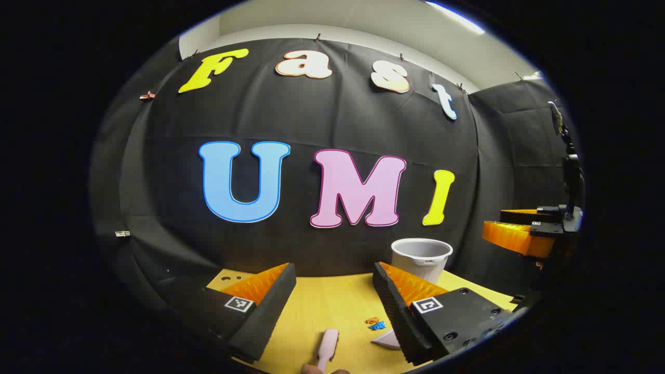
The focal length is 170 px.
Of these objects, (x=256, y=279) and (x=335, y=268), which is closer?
(x=256, y=279)

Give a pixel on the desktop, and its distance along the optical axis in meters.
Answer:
(332,306), 0.444 meters

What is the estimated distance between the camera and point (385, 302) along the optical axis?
9.6 cm

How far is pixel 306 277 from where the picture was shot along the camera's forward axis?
63.1 centimetres

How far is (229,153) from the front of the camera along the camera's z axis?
0.468m

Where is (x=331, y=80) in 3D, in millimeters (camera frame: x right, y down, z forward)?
(-3, -477, 499)

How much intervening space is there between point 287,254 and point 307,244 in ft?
0.313

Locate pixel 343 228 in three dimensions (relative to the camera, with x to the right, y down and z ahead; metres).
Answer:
(0.039, 0.157, 0.596)

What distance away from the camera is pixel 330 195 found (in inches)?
22.16

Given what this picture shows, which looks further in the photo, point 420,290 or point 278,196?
point 278,196

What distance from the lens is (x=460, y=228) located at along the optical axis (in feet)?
2.370

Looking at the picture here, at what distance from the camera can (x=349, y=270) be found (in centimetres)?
63.4

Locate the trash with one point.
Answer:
[377,325]

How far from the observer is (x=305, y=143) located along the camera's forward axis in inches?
20.54

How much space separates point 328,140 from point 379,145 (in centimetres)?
18.9

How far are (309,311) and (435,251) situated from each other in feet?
1.647

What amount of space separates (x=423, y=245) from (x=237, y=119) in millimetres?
857

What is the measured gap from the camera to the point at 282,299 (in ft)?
0.336

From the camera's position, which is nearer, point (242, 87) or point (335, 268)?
point (242, 87)

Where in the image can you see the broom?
[327,349]
